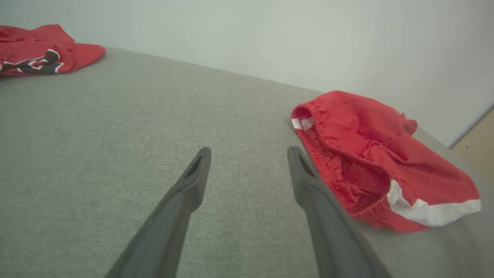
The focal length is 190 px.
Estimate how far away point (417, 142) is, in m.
0.28
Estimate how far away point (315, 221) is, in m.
0.07
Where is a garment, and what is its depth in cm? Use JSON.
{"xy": [396, 185], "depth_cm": 18.8}
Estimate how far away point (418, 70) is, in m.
0.73
